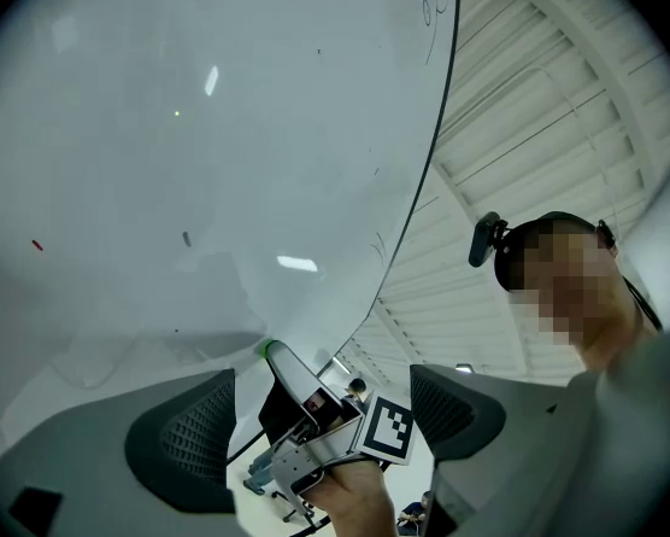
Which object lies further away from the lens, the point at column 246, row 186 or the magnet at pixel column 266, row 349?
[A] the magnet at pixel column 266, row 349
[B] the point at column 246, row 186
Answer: A
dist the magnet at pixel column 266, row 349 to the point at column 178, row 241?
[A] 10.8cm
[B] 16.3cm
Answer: B
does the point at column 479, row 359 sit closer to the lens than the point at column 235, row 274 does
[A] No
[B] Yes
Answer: A
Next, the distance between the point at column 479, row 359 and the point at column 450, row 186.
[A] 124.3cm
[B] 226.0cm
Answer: B
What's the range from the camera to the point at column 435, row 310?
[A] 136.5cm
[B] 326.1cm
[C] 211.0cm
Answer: C
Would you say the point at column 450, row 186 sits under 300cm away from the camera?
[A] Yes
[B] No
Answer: A
